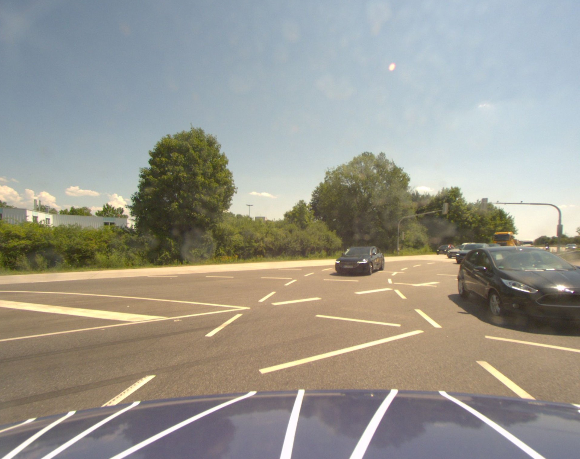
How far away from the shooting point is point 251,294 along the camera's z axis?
9.49m

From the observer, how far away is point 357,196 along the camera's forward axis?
1675 inches

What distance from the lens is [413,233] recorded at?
4488 centimetres

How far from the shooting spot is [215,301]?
839 cm

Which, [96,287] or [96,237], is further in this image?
[96,237]

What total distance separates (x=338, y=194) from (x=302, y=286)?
3398 centimetres

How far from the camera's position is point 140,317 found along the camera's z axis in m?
6.84

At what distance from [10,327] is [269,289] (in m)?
6.81

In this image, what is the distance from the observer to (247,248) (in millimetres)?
28524

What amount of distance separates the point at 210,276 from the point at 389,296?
9.92 metres

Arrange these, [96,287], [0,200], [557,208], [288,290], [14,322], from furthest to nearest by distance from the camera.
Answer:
[0,200] → [557,208] → [96,287] → [288,290] → [14,322]

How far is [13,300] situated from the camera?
9.16 meters

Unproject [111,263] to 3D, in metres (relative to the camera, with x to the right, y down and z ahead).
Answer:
(-13.93, 2.77, 22.08)

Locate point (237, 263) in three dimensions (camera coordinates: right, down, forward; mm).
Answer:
(-4764, 3133, 25205)

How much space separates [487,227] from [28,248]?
71202mm

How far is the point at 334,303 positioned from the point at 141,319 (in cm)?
502

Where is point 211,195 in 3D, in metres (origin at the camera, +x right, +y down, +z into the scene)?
(-7.26, -3.06, 26.50)

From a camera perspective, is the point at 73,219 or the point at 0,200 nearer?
the point at 73,219

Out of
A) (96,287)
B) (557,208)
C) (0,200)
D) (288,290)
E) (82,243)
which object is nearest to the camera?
(288,290)

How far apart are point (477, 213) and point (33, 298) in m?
60.1

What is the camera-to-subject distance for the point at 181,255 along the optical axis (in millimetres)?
25141

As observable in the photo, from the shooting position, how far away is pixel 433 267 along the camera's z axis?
714 inches

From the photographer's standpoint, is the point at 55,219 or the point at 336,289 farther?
the point at 55,219
